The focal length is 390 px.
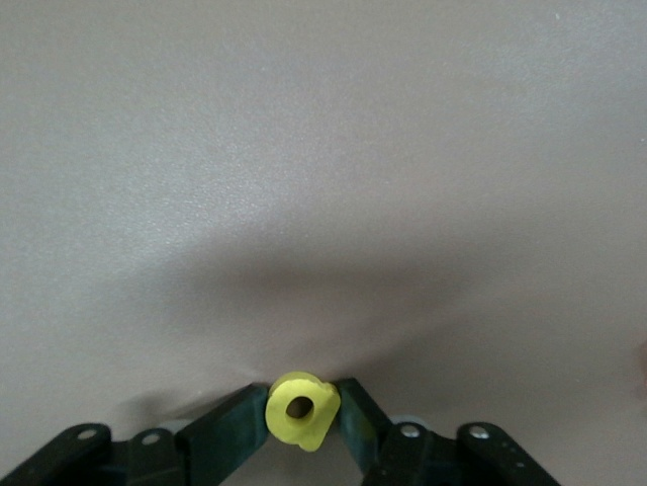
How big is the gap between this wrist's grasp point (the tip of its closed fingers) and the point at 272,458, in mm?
26

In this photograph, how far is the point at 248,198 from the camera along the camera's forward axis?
14.5cm

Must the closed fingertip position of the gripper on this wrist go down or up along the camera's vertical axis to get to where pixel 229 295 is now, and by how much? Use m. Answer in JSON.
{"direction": "up", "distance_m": 0.045}

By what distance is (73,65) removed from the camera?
136mm

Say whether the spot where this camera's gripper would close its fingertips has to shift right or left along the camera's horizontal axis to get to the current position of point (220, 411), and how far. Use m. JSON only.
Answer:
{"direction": "left", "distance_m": 0.025}

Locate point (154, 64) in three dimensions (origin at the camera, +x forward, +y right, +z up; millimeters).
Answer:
(139, -62, 66)

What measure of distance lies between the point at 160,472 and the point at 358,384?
7.7 cm

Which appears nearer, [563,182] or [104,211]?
[104,211]

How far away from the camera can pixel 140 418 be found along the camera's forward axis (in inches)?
5.62

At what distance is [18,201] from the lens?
5.33 inches

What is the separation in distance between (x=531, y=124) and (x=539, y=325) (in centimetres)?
8.2

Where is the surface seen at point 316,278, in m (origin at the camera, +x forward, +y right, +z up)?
(0.149, -0.004, -0.012)

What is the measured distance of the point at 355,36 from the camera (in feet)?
0.483

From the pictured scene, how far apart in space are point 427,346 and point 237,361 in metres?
0.074

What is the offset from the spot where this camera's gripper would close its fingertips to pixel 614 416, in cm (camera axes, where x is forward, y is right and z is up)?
(0.2, 13.3, -1.0)

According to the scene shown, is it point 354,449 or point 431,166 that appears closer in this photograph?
point 354,449

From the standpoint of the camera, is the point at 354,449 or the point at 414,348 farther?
the point at 414,348

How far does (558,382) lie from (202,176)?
0.166m

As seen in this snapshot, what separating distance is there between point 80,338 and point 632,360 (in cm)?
22.1

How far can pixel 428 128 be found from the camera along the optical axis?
152mm

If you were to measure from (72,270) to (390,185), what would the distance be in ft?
0.394

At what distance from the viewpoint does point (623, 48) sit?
161mm

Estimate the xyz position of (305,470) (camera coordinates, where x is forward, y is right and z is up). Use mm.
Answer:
(152, -8, -87)

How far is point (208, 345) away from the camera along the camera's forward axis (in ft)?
0.476

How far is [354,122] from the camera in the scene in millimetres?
149
